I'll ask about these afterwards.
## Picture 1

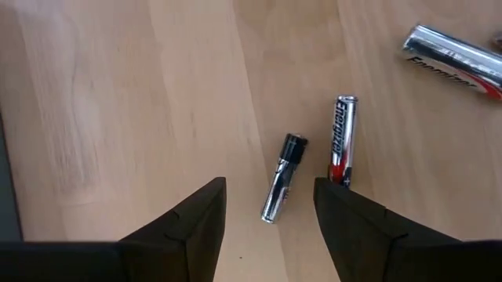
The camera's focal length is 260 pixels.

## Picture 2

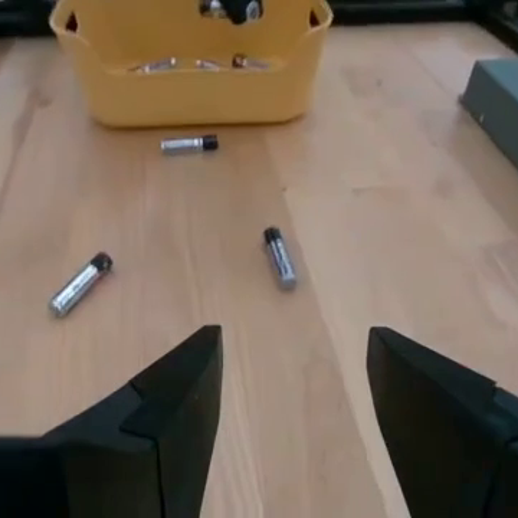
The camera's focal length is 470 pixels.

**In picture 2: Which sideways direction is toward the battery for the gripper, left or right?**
Left.

